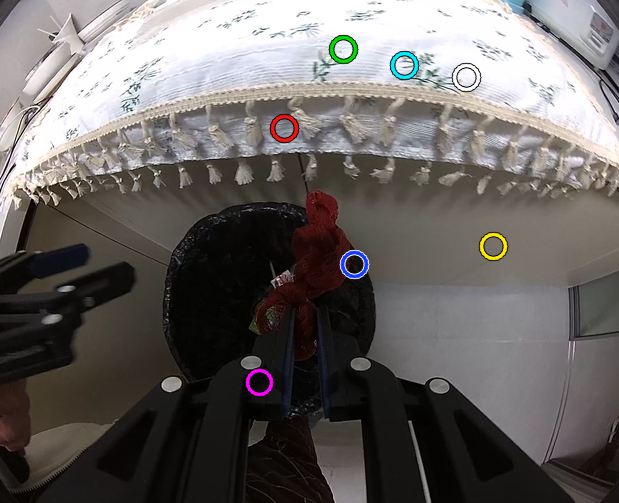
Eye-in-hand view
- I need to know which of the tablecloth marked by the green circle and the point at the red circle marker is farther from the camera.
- The point at the red circle marker.
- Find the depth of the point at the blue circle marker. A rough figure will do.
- Around 12 in.
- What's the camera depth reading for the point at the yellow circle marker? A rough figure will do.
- Around 15 in.
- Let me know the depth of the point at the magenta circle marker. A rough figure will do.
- Around 3 in.
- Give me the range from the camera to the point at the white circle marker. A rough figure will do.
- Around 4 in.
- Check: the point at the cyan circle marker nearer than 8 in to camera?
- Yes.
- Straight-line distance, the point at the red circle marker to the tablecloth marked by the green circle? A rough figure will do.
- Around 3 in.
